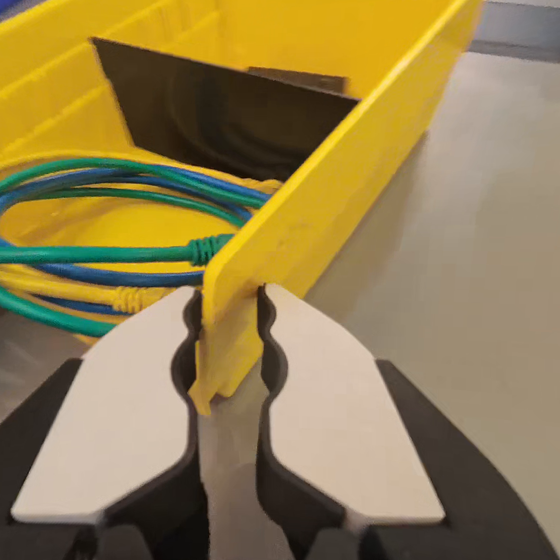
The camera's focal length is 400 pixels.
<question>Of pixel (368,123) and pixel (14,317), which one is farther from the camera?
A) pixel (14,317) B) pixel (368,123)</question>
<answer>A) pixel (14,317)</answer>
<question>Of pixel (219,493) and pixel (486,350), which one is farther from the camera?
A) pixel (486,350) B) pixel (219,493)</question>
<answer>A) pixel (486,350)</answer>
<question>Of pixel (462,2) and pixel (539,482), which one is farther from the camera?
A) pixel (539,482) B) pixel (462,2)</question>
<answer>B) pixel (462,2)</answer>
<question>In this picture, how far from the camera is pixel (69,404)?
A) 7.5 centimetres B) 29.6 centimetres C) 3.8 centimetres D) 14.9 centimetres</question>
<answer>A) 7.5 centimetres</answer>
